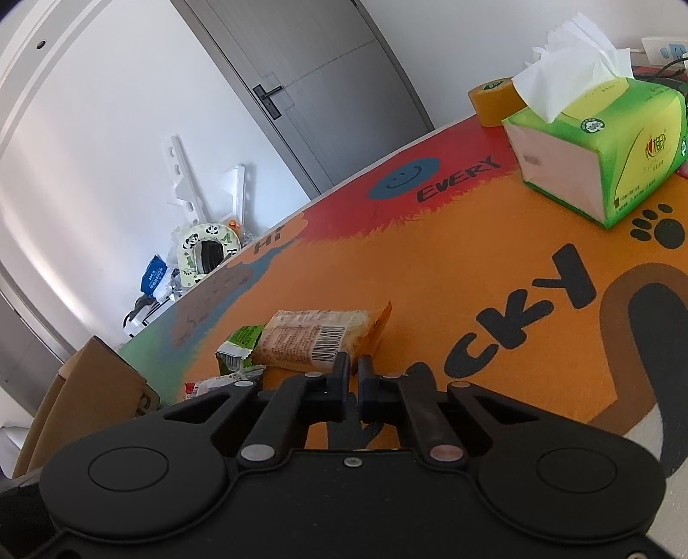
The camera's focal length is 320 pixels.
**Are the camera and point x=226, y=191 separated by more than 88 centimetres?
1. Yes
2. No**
1

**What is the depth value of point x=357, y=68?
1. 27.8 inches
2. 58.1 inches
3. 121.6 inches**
2

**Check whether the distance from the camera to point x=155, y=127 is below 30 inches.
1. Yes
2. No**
2

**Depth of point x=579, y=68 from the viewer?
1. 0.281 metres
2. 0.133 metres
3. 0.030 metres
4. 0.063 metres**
2

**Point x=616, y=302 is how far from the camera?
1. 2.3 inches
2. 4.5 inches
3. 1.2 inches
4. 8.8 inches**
2

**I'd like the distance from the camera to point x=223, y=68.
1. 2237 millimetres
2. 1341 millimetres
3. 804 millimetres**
2

